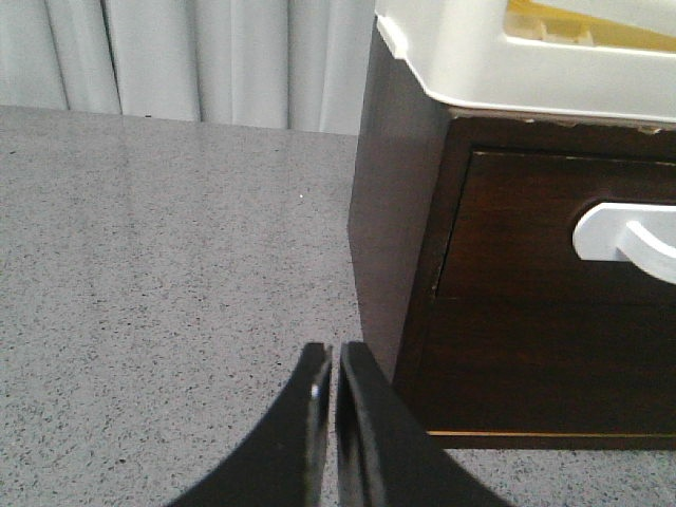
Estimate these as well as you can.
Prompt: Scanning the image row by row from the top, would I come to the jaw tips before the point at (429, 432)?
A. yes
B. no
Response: A

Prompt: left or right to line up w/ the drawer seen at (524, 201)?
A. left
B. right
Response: B

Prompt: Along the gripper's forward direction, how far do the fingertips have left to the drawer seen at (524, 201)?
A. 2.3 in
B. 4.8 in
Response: B

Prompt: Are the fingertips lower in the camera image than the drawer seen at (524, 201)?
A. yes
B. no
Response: A

